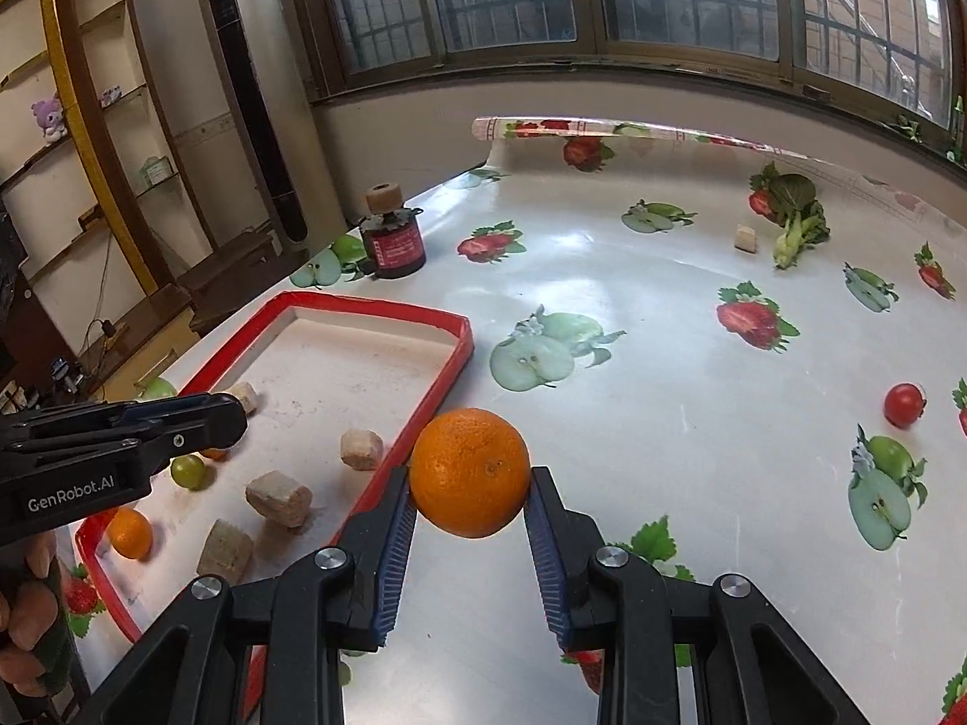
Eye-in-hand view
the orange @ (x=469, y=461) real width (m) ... 0.032
